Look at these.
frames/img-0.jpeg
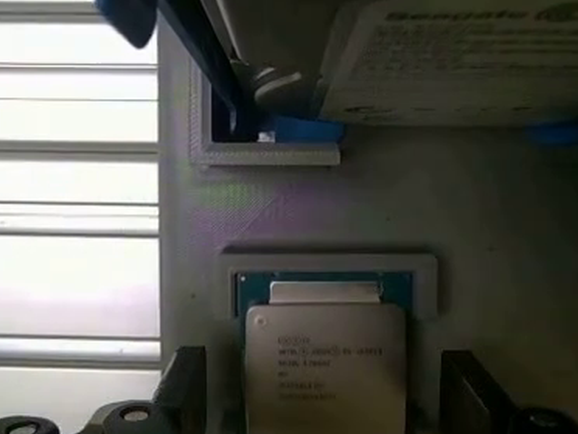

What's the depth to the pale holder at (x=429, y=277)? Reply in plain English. About 16.1 cm.
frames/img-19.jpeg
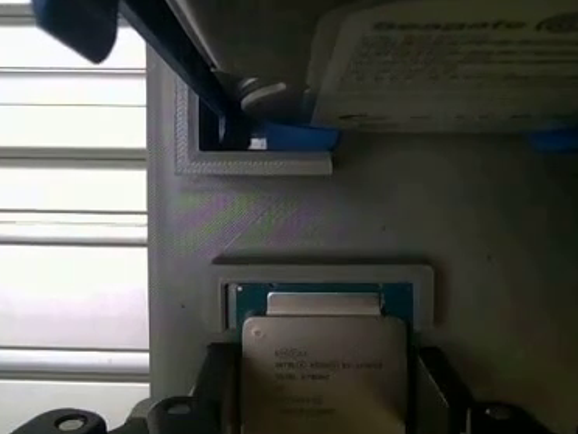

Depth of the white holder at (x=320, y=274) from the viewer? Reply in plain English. Somewhere near 15.7 cm.
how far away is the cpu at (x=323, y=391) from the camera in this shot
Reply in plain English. It's 14.3 cm away.
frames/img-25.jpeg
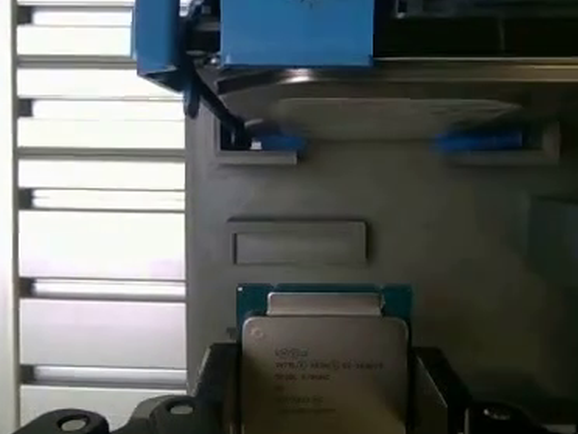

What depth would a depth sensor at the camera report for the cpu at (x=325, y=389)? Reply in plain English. Depth: 14.0 cm.
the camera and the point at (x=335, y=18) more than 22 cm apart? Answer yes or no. No
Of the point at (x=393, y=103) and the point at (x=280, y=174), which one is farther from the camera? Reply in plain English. The point at (x=280, y=174) is farther.
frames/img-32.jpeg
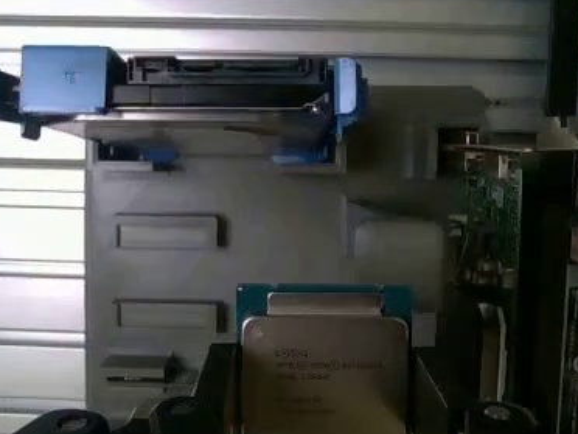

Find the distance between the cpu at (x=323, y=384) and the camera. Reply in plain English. Depth: 13.9 cm.
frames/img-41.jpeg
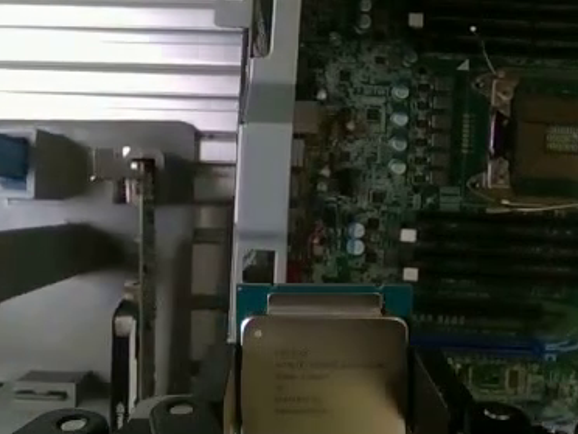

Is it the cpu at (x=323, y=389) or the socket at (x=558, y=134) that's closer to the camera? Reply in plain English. Looks like the cpu.
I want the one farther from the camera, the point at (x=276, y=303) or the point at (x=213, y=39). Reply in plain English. It's the point at (x=213, y=39).
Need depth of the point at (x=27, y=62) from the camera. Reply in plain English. Close to 36.2 cm.
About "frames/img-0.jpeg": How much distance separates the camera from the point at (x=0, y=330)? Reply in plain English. The camera is 18.1 cm from the point at (x=0, y=330).
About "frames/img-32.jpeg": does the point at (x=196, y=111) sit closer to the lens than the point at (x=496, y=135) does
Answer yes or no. Yes
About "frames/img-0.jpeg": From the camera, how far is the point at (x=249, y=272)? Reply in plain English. 16.2 cm, roughly.
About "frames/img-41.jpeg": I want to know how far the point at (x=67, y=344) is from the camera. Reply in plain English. About 35.7 cm.
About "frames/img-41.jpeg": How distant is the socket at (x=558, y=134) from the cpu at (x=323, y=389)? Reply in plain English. Somewhere around 26.4 cm.
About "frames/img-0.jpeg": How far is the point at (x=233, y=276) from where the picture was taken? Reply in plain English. I'd estimate 16.1 cm.
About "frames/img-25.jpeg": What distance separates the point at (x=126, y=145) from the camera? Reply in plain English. Close to 26.3 cm.
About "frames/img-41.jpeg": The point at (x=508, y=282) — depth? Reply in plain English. Roughly 34.7 cm from the viewpoint.
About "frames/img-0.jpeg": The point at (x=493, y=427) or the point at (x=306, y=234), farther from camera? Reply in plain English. Farther: the point at (x=306, y=234)
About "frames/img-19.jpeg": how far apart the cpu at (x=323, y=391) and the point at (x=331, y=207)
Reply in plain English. Roughly 4.7 cm.
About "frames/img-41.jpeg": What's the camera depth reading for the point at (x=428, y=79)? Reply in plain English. About 34.4 cm.
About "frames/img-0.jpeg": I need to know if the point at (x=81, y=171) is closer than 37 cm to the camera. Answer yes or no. Yes
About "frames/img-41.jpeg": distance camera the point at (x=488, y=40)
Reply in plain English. Depth: 34.2 cm.
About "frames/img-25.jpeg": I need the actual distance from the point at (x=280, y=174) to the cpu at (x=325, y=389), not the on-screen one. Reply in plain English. Best guess: 12.8 cm.
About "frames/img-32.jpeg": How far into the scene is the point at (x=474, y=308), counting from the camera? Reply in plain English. I'd say 27.1 cm.
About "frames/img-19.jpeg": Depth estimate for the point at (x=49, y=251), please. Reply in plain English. I'd say 17.3 cm.
